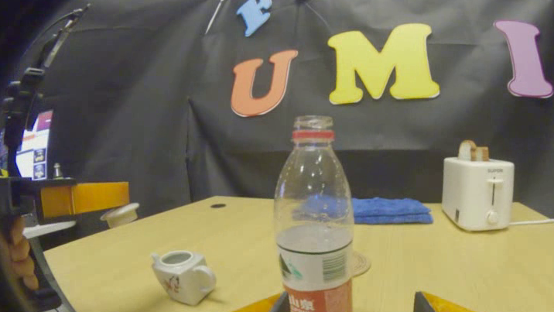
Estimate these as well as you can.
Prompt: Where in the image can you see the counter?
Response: <479, 273>

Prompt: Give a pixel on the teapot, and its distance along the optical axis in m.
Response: <183, 276>, 0.245 metres

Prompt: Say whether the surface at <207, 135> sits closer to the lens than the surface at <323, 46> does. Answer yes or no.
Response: no

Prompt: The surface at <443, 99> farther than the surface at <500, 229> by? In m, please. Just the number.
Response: 0.242

